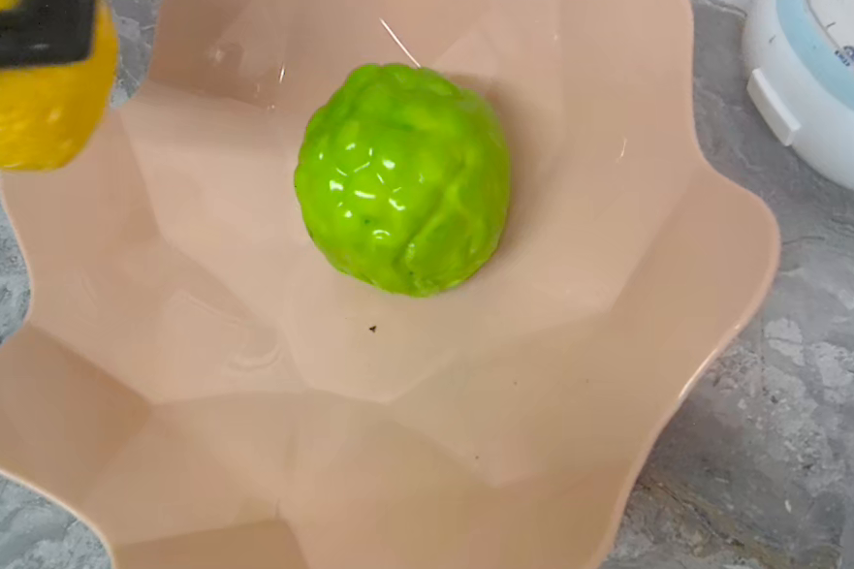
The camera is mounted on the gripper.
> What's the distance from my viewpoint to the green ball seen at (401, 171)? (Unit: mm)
194 mm
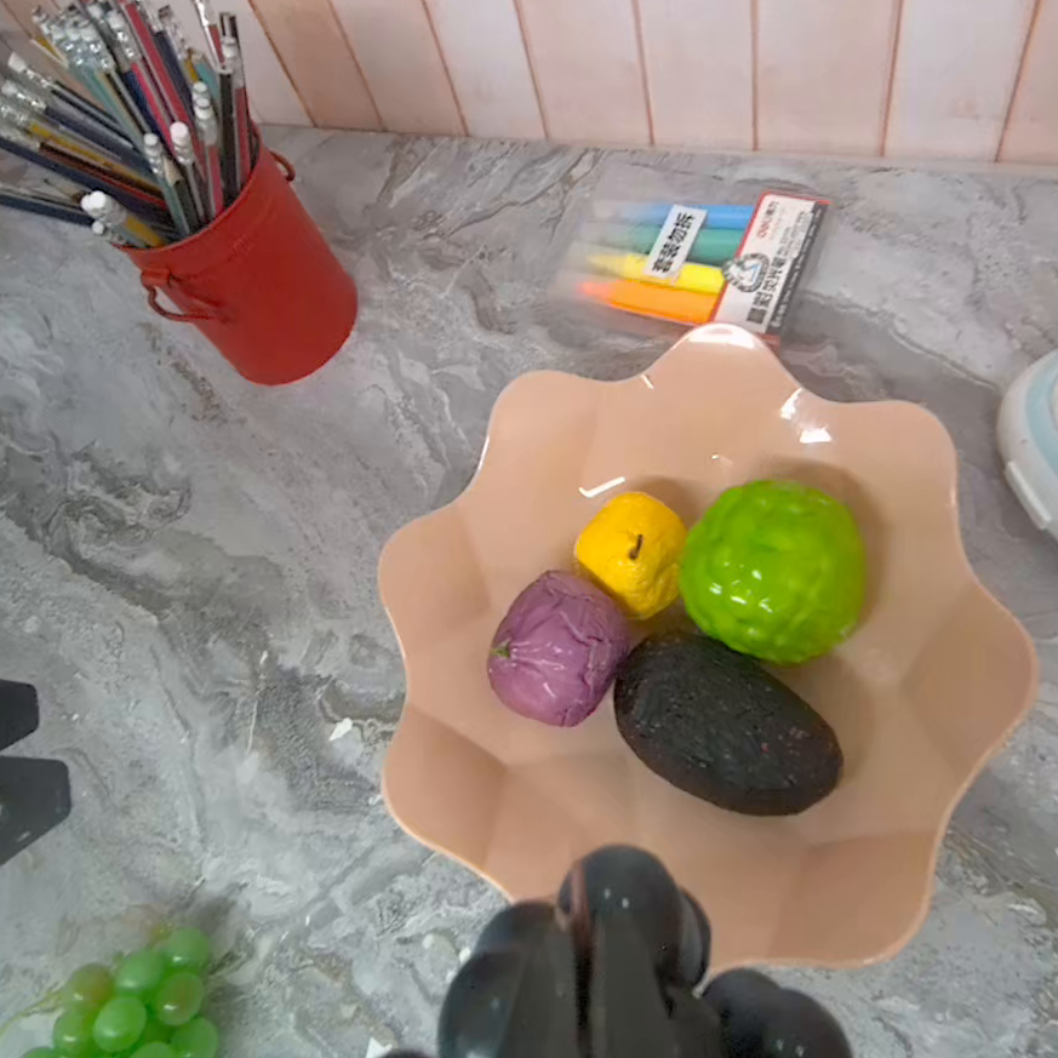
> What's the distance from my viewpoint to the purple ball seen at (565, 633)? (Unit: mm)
318 mm
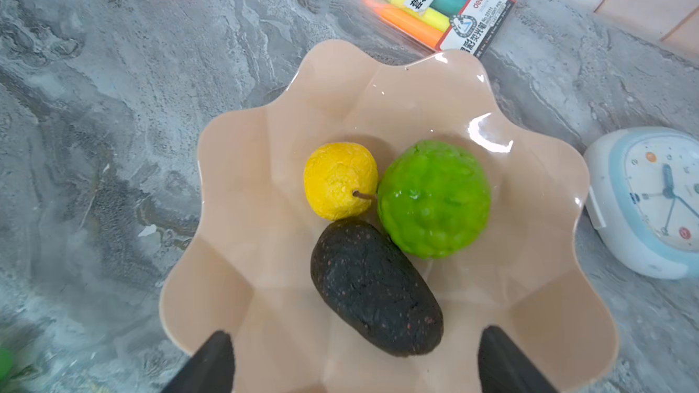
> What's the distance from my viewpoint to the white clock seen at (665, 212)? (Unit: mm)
250 mm
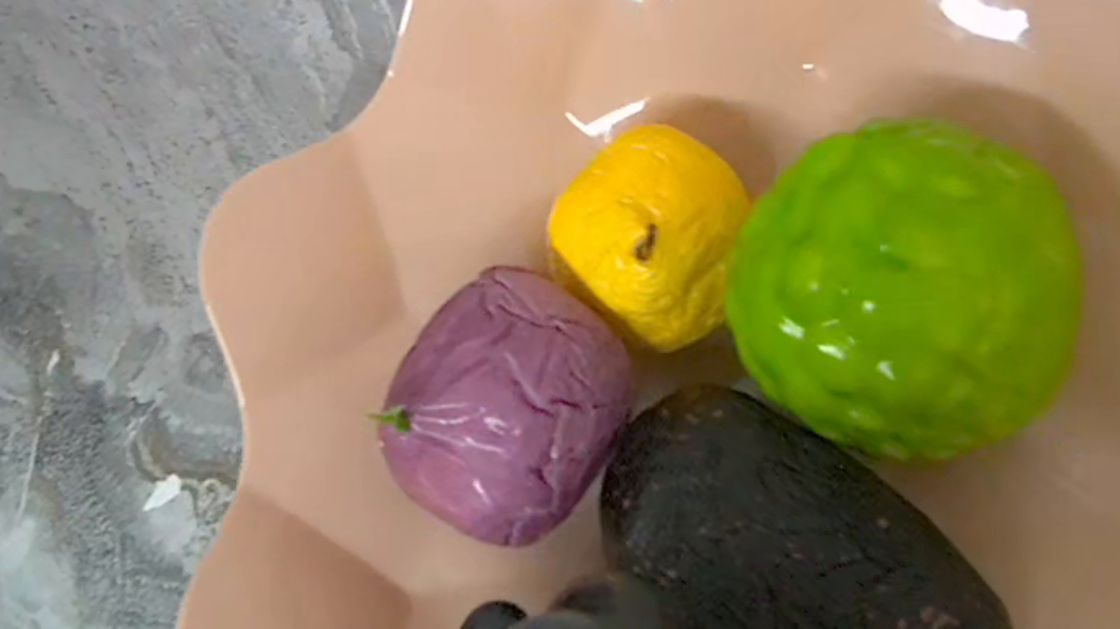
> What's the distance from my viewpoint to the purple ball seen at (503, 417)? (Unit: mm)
235 mm
